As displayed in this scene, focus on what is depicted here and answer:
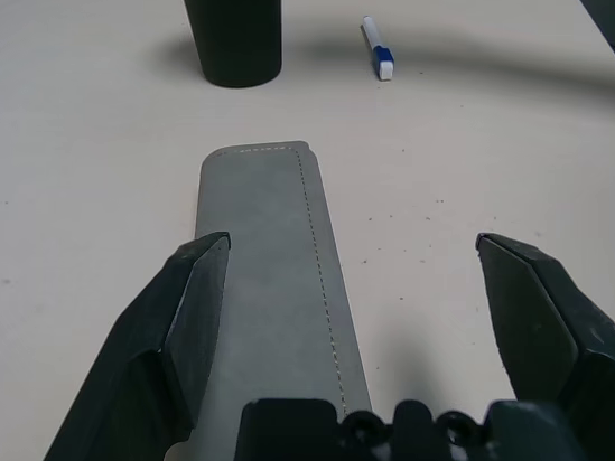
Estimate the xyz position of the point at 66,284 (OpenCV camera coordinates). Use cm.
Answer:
(-10.4, 2.3, 19.5)

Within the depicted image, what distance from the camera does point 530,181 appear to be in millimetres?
234

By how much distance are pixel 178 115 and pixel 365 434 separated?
0.270 metres

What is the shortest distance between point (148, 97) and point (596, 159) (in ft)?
0.949

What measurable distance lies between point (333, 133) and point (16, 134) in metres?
0.199

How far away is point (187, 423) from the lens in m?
0.089

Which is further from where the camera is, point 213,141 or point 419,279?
point 213,141

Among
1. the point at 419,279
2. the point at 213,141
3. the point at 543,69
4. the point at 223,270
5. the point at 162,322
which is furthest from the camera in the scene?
the point at 543,69

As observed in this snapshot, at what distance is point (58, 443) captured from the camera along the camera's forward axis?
0.213ft

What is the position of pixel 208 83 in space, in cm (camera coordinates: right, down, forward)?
(-7.2, -10.8, 32.4)

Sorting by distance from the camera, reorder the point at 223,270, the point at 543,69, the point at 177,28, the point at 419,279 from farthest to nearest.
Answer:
the point at 177,28 → the point at 543,69 → the point at 419,279 → the point at 223,270

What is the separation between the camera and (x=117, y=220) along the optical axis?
222mm

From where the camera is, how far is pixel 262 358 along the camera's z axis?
140 mm

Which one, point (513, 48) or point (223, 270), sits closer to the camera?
point (223, 270)

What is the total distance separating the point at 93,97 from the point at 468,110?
0.849 feet

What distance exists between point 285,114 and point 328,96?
0.123ft

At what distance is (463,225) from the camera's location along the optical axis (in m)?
0.212

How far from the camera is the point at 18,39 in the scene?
391mm

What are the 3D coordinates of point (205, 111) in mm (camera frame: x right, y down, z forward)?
(-68, -80, 295)

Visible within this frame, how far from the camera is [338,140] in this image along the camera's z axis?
267 mm

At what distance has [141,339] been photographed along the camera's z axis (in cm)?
8.1

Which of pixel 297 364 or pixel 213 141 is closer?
pixel 297 364

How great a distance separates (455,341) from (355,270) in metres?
0.052
